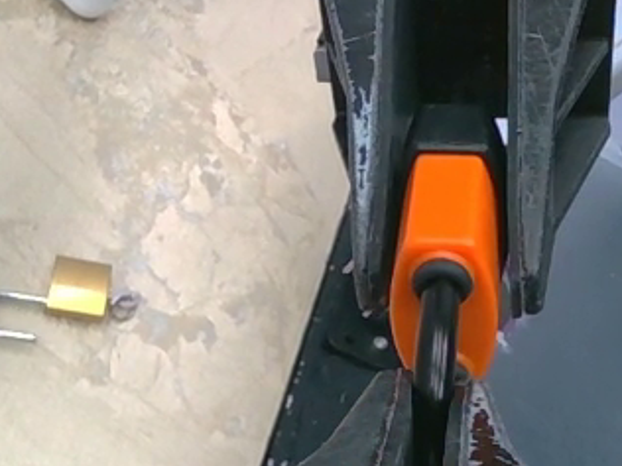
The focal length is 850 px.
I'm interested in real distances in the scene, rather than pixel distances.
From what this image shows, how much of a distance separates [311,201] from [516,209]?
487mm

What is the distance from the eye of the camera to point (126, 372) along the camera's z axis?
0.512 m

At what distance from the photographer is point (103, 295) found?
0.522 metres

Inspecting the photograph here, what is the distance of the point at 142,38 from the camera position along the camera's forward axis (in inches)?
26.73

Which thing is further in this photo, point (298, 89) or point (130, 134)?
point (298, 89)

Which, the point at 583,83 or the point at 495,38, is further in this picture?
the point at 495,38

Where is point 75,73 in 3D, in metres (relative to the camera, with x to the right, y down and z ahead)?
(-0.158, -0.110, 0.633)

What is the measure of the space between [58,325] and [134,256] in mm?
68

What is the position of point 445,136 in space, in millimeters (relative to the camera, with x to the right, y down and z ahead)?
(27, -19, 165)

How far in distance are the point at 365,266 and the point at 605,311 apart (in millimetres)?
579

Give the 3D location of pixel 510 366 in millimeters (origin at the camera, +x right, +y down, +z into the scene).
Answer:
(150, 100, 617)

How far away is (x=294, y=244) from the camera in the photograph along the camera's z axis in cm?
61.5

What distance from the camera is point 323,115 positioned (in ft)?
2.331

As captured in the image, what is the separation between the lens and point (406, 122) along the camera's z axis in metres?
0.187

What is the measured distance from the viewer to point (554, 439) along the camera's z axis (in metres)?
0.590

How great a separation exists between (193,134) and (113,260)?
0.130m

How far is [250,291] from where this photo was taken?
0.578 meters

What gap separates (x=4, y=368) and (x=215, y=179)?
0.199 meters

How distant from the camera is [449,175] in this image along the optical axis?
0.517ft

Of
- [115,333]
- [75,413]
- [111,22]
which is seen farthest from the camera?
[111,22]

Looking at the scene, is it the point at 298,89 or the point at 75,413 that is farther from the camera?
the point at 298,89

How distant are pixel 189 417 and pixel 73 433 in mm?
63

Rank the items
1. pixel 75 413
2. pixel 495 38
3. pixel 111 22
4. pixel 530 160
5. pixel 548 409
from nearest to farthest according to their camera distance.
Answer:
pixel 530 160, pixel 495 38, pixel 75 413, pixel 548 409, pixel 111 22
